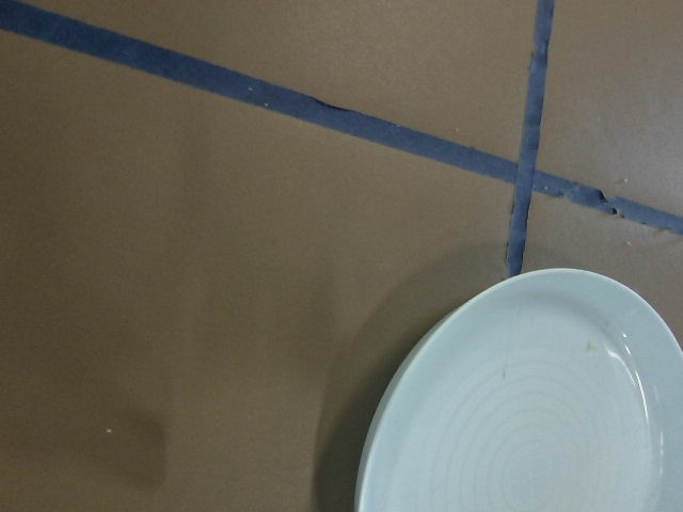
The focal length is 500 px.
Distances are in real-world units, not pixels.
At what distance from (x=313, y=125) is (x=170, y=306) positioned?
0.270 ft

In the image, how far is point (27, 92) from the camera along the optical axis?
0.485 ft

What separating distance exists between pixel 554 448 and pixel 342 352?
115mm

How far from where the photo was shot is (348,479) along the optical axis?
0.618 feet

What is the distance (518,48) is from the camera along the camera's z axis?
0.22m

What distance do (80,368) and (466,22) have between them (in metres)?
0.20

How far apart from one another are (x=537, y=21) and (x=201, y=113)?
160mm

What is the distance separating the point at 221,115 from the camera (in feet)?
0.56

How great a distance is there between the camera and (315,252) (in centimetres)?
18.4

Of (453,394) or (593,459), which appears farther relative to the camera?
(593,459)

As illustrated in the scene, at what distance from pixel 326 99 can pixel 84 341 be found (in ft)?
0.39

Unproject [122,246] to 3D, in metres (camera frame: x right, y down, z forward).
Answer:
(-0.070, -0.004, 0.158)

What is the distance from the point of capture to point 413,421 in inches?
7.70

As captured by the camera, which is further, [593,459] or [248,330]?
[593,459]

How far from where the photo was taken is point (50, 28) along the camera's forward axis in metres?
0.15

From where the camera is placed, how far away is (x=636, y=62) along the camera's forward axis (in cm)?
25.3

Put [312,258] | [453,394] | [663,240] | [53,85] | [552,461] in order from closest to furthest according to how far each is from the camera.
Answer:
[53,85]
[312,258]
[453,394]
[552,461]
[663,240]

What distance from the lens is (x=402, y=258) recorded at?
198 mm

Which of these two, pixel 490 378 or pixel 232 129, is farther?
pixel 490 378

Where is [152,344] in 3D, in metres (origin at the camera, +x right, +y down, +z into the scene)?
(-0.062, 0.028, 0.161)

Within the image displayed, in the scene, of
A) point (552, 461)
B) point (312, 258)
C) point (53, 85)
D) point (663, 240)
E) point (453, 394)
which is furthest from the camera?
point (663, 240)

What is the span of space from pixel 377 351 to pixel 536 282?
0.07 m

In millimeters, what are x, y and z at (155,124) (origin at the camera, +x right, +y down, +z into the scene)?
(-61, -44, 162)
